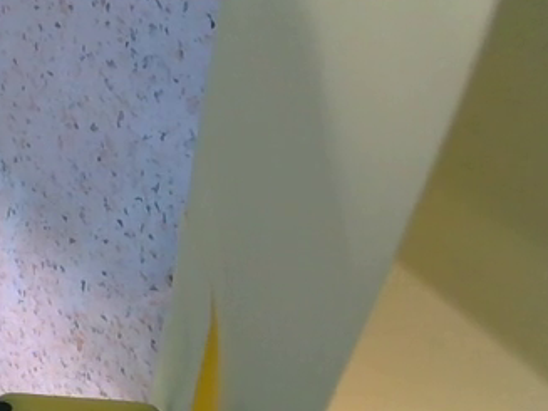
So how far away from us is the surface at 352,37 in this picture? 11.0 cm.
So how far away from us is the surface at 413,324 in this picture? 11.9 cm.
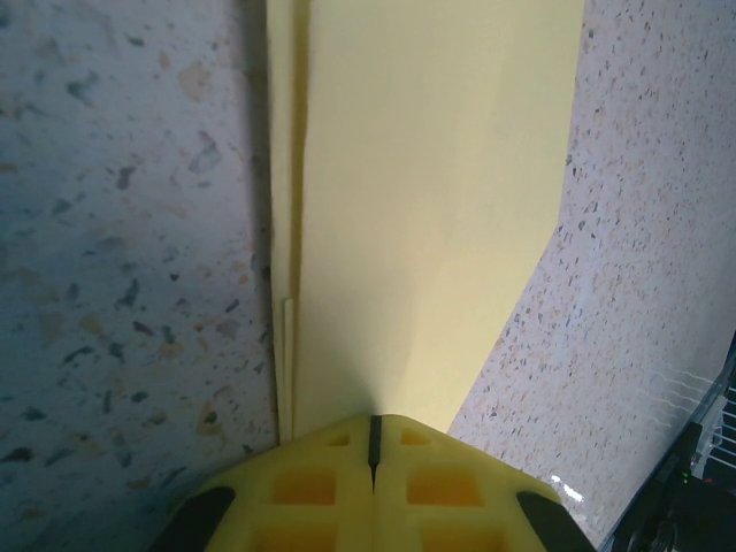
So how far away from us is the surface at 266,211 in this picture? 6.5 cm.
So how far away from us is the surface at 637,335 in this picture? 22.3 cm.
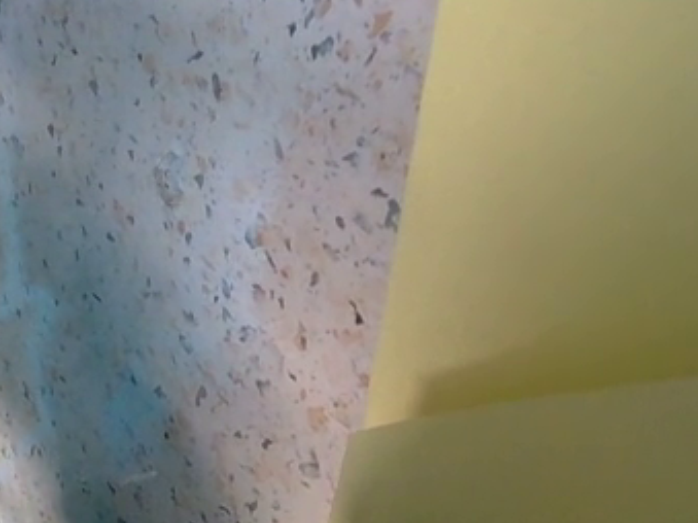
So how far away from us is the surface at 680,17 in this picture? 6.8 cm.
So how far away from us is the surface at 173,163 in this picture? 12.8 cm.
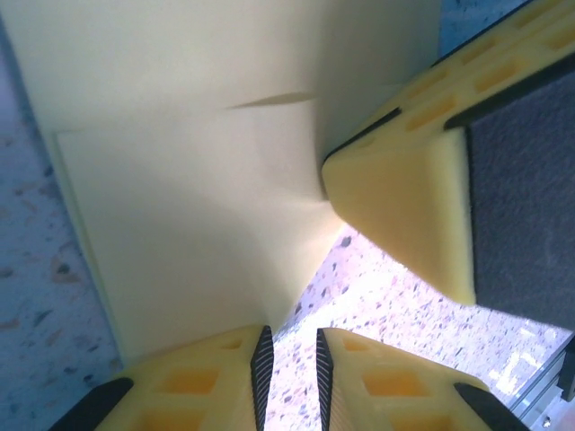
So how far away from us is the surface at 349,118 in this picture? 8.7 cm.
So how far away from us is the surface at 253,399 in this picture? 7.5 cm.
